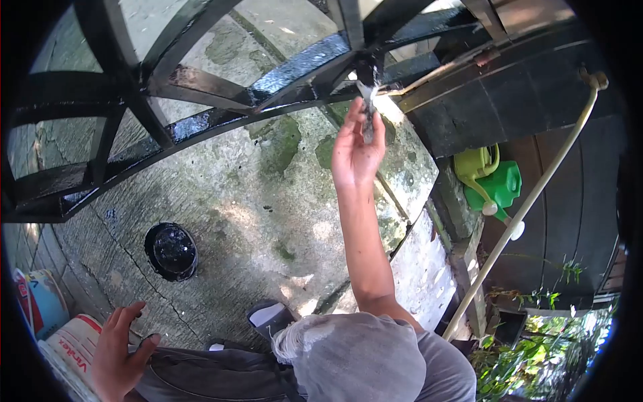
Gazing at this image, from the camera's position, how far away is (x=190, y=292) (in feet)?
1.423

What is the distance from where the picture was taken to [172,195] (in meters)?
0.415

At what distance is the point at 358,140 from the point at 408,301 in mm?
725

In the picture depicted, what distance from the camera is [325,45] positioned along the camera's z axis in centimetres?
20.8

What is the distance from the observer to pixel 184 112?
403 millimetres

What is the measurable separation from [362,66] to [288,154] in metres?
0.281

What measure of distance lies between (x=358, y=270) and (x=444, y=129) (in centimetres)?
51.6

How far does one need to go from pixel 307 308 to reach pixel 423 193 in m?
0.498

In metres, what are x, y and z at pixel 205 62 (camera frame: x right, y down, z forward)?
(-0.305, -0.372, 0.397)

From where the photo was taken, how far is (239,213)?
464 mm

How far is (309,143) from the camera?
0.481 m

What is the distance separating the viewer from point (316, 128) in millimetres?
480

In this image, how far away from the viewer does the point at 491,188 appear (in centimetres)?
60.7

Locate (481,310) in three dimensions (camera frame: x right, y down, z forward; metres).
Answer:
(1.173, 0.791, 0.976)

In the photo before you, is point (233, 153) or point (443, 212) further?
point (443, 212)

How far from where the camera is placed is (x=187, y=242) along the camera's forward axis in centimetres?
40.3

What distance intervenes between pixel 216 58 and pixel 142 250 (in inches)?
21.67

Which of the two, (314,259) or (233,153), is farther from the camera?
(314,259)

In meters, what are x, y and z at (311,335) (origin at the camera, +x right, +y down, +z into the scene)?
(-0.007, 0.133, 0.172)

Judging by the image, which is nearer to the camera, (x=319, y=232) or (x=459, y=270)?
(x=319, y=232)

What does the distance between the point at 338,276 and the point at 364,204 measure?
1.016ft
